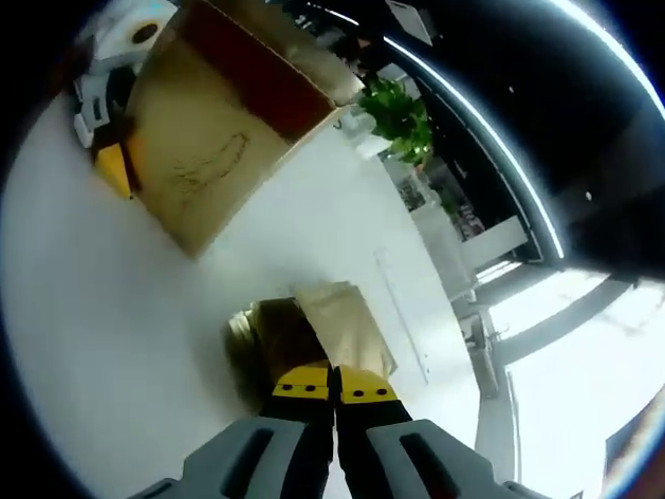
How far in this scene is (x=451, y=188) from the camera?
5.139 metres

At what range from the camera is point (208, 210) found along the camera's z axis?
120mm

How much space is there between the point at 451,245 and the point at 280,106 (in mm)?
1114

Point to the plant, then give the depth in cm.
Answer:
(402, 117), 64.4 cm

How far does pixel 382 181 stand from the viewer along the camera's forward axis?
2.859 ft

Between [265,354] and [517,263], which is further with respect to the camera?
[517,263]

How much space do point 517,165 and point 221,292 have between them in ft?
14.242

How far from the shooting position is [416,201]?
339.9 cm

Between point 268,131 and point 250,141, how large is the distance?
10 millimetres

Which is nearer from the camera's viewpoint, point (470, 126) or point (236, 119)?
point (236, 119)

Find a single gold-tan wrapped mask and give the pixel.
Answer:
(338, 318)

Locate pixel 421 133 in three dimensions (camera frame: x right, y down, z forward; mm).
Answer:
(297, -397, 650)

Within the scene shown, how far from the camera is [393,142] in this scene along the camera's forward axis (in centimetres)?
70.6

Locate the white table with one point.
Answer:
(100,345)

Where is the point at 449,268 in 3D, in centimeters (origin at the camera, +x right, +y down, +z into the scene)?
(57.3, 8.8, 99.4)

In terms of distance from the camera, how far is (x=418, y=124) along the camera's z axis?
2.047ft

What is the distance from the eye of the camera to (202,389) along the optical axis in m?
0.110

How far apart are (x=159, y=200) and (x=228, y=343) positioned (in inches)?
4.63

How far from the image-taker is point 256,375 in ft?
0.487

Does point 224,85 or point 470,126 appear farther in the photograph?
point 470,126
